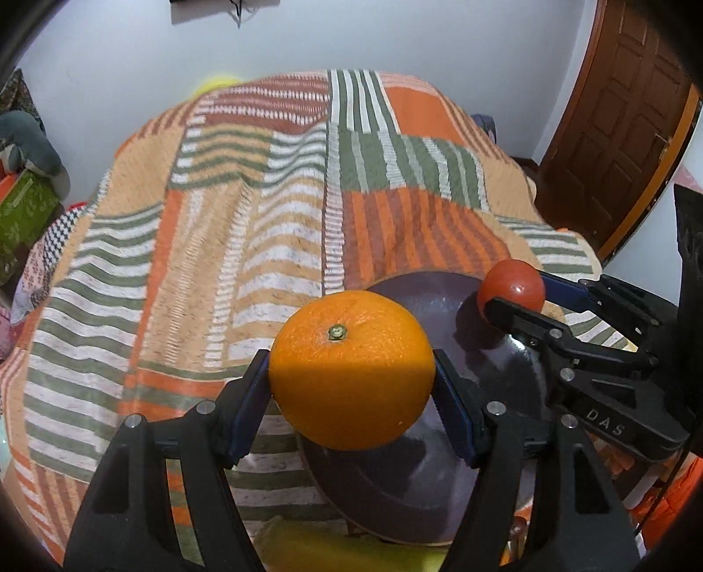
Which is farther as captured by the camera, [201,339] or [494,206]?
[494,206]

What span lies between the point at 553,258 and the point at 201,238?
363mm

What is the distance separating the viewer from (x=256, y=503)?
11.5 cm

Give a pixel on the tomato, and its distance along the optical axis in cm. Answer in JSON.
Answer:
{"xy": [512, 284], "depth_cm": 13.9}

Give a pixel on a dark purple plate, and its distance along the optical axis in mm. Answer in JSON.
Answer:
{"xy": [409, 480], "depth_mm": 132}

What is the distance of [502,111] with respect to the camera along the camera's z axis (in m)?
1.221

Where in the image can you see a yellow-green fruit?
(330,552)

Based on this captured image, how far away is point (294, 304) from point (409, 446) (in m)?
0.123

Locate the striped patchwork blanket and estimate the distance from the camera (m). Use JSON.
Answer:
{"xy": [246, 229], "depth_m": 0.235}

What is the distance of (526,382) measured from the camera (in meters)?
0.161

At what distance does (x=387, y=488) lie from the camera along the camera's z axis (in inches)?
5.04

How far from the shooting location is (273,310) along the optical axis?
176 mm

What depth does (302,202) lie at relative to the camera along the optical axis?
230 millimetres

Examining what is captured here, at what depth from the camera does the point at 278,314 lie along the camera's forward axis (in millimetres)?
176

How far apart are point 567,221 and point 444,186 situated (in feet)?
6.061

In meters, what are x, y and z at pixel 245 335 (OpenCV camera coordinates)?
(-0.071, 0.034, 0.167)

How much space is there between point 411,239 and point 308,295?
0.111m

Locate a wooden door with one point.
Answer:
(624, 123)

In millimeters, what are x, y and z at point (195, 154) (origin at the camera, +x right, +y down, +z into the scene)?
(-185, -152, 252)

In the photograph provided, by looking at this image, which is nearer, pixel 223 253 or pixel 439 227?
pixel 223 253

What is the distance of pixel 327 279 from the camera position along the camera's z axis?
212 millimetres
